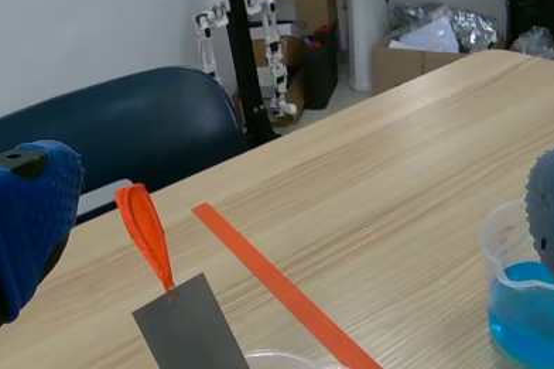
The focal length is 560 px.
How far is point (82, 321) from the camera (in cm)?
46.7
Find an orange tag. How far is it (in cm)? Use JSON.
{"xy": [136, 204], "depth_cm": 28.1}
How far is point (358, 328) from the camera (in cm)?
41.4
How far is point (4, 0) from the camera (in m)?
1.22
